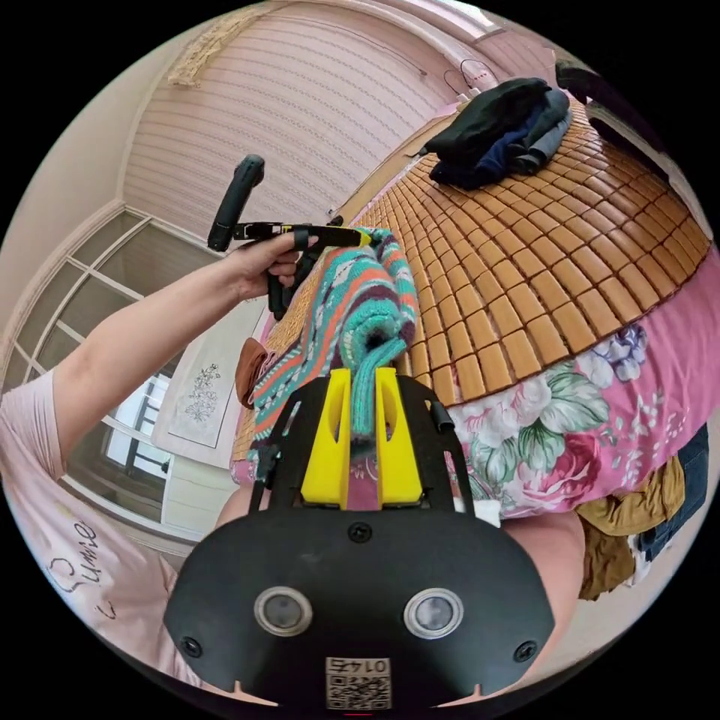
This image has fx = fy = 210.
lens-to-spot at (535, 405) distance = 13 centimetres
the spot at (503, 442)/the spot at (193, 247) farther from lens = the spot at (193, 247)
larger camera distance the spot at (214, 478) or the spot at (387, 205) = the spot at (214, 478)
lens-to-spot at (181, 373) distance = 123 centimetres
